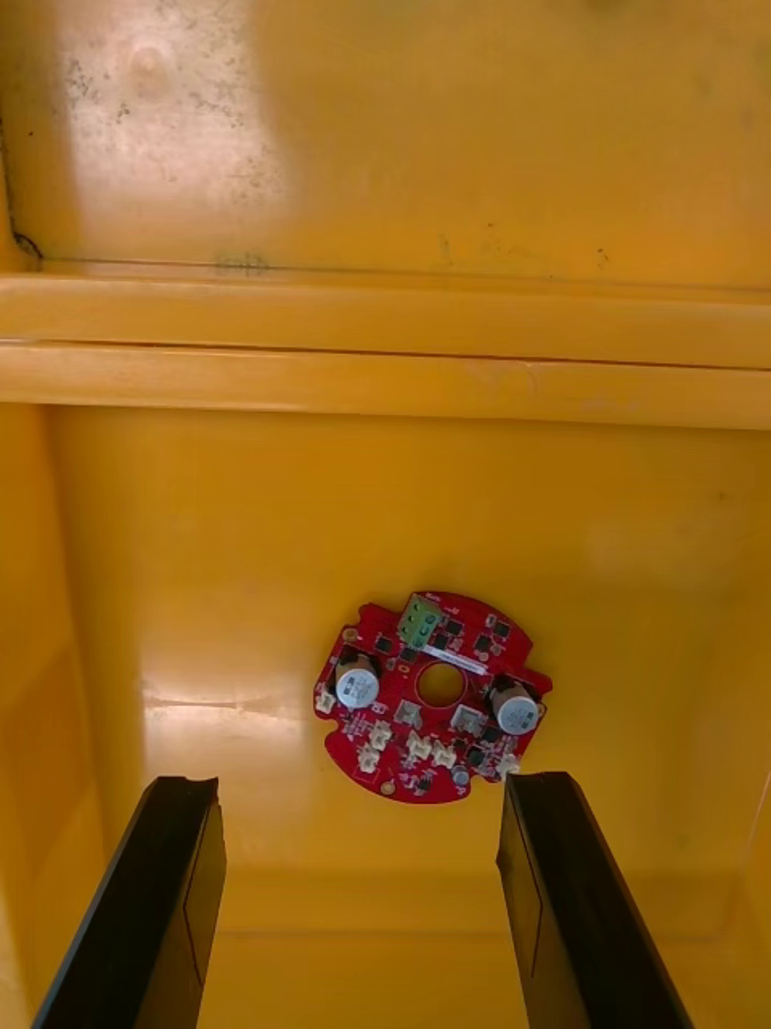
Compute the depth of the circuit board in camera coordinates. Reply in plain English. In this image, the depth of the circuit board is roughly 0.256 m.
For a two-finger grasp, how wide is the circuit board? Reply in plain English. The circuit board is approximately 0.089 m in width.
